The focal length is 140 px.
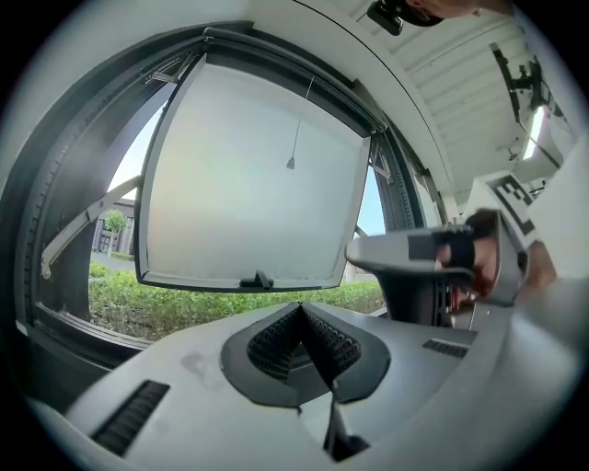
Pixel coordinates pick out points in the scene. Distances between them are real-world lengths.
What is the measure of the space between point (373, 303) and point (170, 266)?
2.42m

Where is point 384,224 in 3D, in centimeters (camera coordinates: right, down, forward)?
(35.1, -3.8, 51.7)

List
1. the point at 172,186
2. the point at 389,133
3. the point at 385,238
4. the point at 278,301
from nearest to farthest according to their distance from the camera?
the point at 385,238 → the point at 172,186 → the point at 389,133 → the point at 278,301

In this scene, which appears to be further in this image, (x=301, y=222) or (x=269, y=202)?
(x=301, y=222)

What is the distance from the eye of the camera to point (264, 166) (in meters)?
0.43

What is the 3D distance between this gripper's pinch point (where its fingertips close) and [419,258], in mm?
92

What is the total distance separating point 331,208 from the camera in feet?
1.92

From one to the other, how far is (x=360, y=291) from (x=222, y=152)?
2.10 meters

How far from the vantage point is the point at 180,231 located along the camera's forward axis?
33.8 centimetres

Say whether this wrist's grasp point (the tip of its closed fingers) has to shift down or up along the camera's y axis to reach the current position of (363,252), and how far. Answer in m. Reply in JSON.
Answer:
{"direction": "up", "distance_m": 0.037}

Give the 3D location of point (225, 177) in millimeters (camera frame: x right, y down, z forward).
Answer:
(-219, -173, 378)

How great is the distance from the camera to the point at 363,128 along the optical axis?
528mm

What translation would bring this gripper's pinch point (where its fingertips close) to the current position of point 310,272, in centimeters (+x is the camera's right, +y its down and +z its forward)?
(4.4, 11.1, 46.9)

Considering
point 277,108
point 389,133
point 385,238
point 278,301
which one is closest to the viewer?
point 385,238

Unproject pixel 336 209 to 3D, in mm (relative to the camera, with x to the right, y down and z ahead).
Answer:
(167, -109, 596)

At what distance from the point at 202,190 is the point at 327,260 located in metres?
0.54

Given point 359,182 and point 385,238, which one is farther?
point 359,182

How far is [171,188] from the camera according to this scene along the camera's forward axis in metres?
0.30

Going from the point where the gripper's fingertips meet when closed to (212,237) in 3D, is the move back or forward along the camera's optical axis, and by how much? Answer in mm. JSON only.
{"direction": "forward", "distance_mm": 277}

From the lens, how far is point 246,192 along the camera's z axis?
41.5 centimetres

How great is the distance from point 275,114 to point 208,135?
24.4 cm

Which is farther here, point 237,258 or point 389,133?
point 389,133

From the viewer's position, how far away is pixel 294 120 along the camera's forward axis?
44.1cm

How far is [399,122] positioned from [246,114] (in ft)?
5.15

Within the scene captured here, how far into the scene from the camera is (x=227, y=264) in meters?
0.42

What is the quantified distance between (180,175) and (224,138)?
0.557ft

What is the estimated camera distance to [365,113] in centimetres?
45.6
